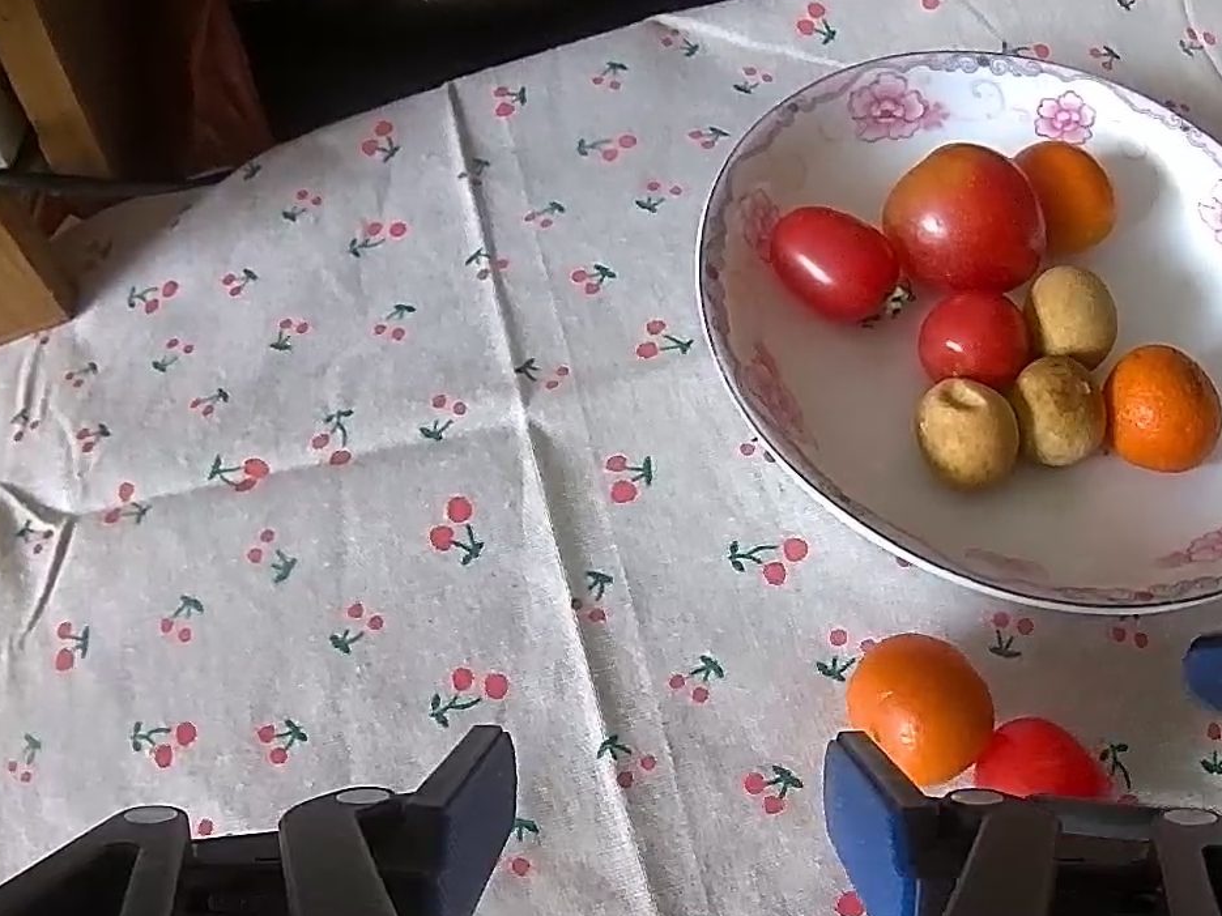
Looking at the picture, what's the actual width of the red tomato at 834,260? Answer in cm. 3.4 centimetres.
The pale tan round fruit at 965,420: how wide? Answer in cm. 2.5 centimetres.
Distance from camera: which is greater, the cherry-print cloth at 377,455 or the pale tan round fruit at 965,420? The cherry-print cloth.
